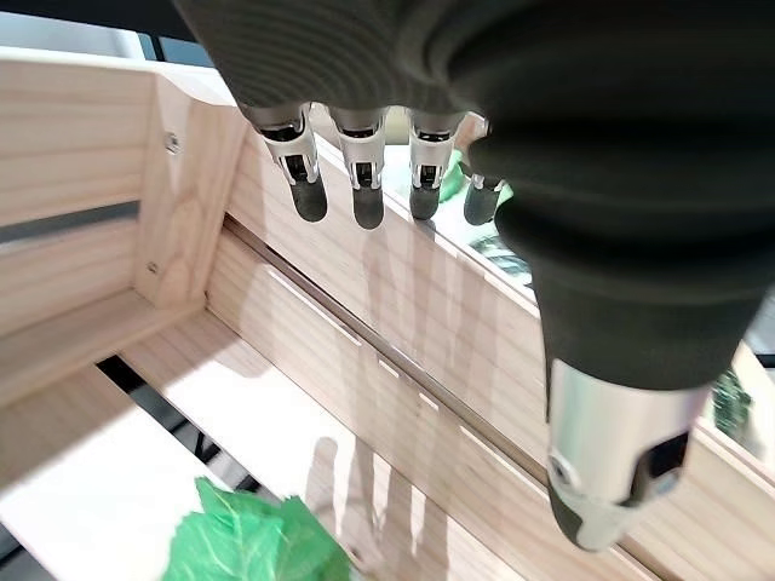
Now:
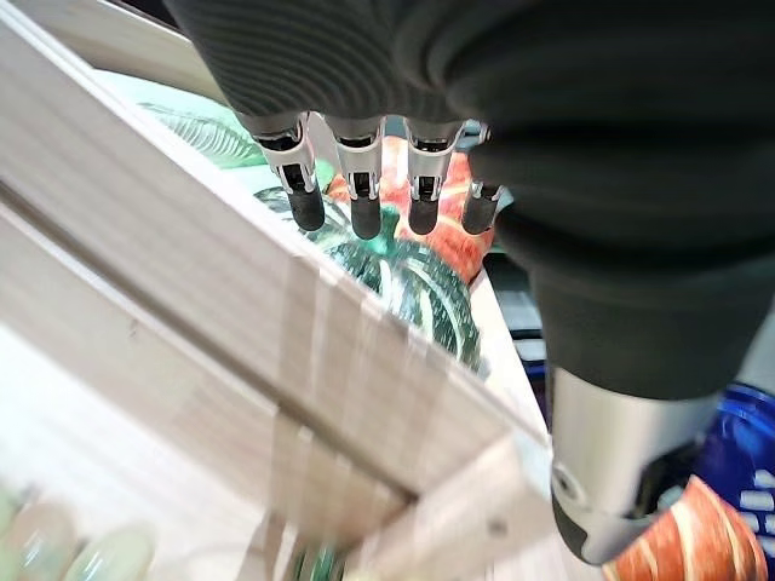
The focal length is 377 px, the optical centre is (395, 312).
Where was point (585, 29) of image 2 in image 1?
on the gripper
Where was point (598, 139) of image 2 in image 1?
on the gripper
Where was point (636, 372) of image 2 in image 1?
on the gripper
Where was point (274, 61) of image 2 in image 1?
on the gripper
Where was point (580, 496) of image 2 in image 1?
on the gripper
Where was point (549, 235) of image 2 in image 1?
on the gripper
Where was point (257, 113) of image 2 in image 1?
on the gripper
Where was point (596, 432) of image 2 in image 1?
on the gripper
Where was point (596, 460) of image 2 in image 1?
on the gripper
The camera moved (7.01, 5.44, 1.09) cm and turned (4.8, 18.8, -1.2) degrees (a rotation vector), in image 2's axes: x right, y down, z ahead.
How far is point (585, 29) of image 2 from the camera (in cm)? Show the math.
Same point in image 1: it moves with the camera, so can't triangulate
Estimated depth ≈ 4.1 cm
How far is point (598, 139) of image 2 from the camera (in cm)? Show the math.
Same point in image 1: it moves with the camera, so can't triangulate
Estimated depth ≈ 4.7 cm
